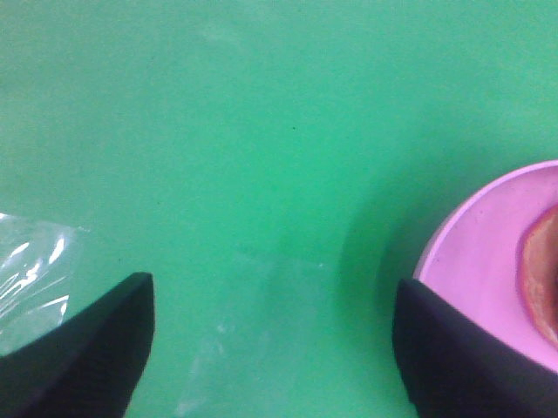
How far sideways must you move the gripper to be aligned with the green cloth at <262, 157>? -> Something like 0.7cm to the left.
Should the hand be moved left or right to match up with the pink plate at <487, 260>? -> From what I can see, right.
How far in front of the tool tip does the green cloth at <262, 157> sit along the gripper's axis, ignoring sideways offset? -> Approx. 16.0cm.
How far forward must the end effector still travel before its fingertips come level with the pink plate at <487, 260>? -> Still 13.3cm.
